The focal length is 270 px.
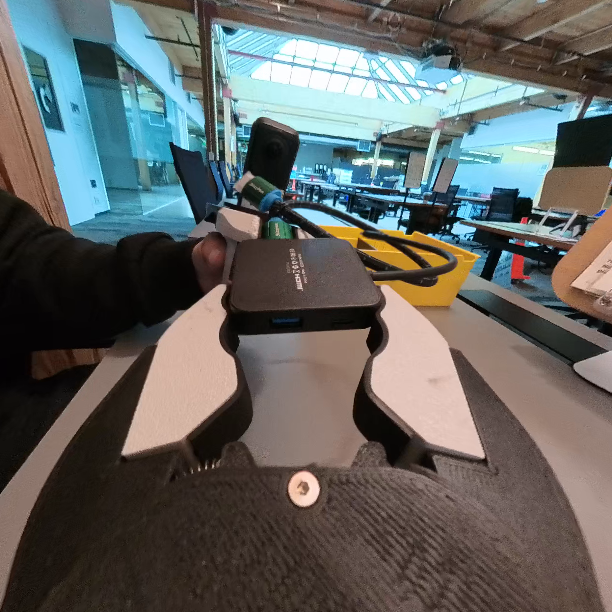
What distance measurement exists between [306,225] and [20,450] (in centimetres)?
33.6

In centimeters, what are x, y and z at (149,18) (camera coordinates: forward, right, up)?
(441.9, -264.6, 484.7)

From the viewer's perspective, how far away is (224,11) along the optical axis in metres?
3.812

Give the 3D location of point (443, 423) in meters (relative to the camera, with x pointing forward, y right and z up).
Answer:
(0.066, 0.034, -0.029)

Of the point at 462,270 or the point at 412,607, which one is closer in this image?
the point at 412,607

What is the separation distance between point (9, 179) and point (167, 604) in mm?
837

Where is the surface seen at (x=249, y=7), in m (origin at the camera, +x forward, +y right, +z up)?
(3.784, -0.822, 4.297)

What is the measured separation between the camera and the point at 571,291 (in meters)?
0.330

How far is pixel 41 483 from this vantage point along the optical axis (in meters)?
0.173

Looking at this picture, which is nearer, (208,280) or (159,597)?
(159,597)

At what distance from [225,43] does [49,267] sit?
21.286 feet

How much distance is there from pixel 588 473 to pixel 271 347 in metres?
0.310

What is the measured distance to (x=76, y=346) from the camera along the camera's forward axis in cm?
32.7

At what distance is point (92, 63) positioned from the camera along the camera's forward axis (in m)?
3.919

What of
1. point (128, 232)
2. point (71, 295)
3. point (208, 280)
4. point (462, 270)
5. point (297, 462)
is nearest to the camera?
point (297, 462)

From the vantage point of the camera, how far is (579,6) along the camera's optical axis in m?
3.517

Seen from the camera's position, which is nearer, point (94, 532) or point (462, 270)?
point (94, 532)

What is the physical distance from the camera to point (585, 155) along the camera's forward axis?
1399mm

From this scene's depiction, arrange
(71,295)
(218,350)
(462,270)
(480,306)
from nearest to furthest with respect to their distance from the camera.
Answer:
(218,350) < (71,295) < (462,270) < (480,306)

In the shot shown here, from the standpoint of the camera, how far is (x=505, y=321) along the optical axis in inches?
18.69

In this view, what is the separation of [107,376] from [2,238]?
0.191 meters

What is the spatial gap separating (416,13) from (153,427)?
6.455m

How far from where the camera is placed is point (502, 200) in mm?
3891
